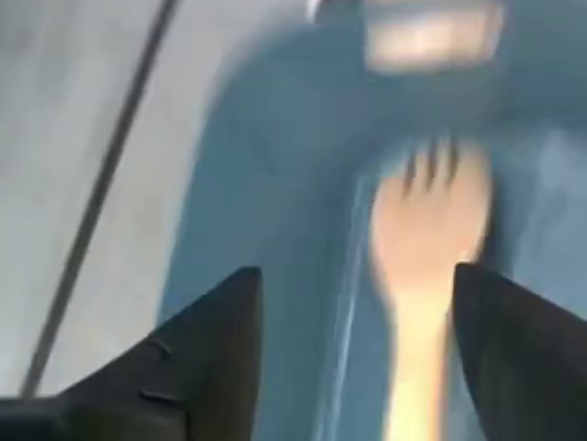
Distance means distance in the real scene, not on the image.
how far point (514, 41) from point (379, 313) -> ~15.5 centimeters
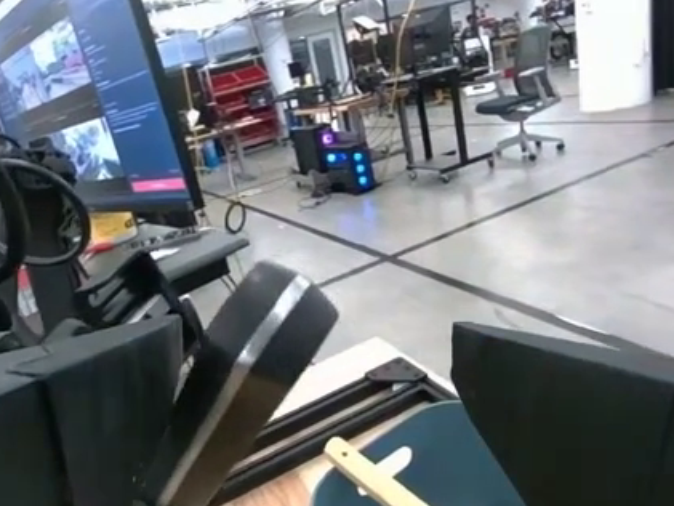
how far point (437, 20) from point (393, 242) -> ~213.5 centimeters
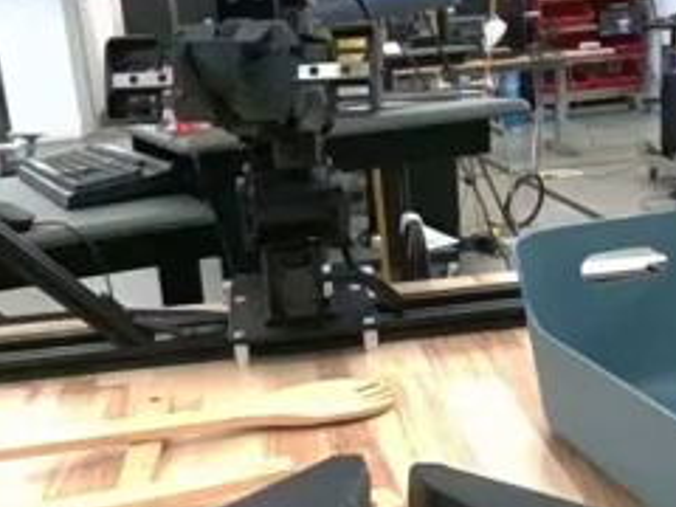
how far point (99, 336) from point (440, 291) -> ~30.8 centimeters
